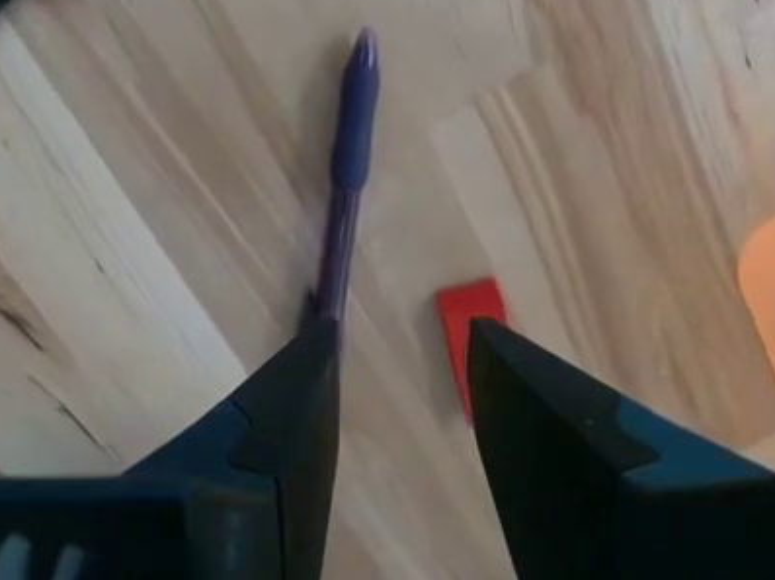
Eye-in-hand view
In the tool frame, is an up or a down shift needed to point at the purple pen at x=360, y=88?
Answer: up
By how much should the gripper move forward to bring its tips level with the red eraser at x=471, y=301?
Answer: 3.6 in
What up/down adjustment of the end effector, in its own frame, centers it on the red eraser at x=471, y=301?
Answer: 1.5 in down
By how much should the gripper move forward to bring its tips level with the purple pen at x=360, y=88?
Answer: 3.6 in
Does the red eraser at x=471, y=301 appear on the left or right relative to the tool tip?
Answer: right
